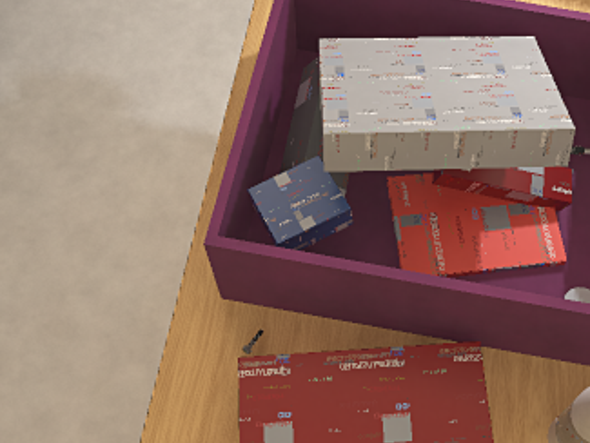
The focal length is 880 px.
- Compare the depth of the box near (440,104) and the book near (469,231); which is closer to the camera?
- The box.
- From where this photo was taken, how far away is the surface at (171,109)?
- 224.9 centimetres.
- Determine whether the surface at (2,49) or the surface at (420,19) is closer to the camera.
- The surface at (420,19).
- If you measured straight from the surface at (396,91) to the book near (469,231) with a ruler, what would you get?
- 23.4 centimetres.
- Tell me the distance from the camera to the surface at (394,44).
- 107.9 centimetres.
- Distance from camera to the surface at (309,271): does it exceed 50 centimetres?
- Yes.
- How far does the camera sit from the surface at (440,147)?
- 94.5 centimetres.
